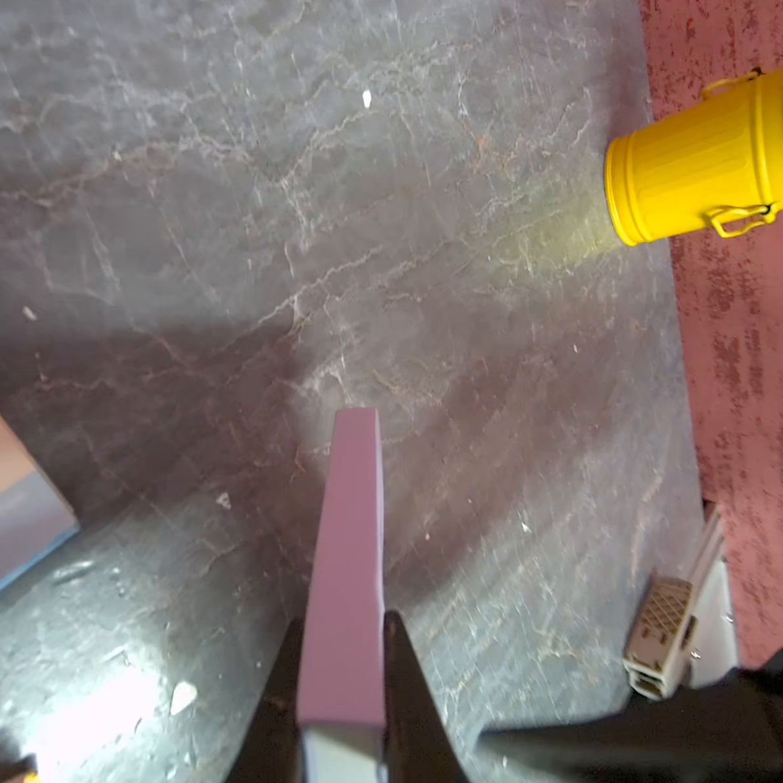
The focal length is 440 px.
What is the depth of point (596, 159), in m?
0.379
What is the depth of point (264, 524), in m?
0.165
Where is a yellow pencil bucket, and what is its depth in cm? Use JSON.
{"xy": [709, 167], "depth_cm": 33.3}
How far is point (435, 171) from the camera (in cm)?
23.8
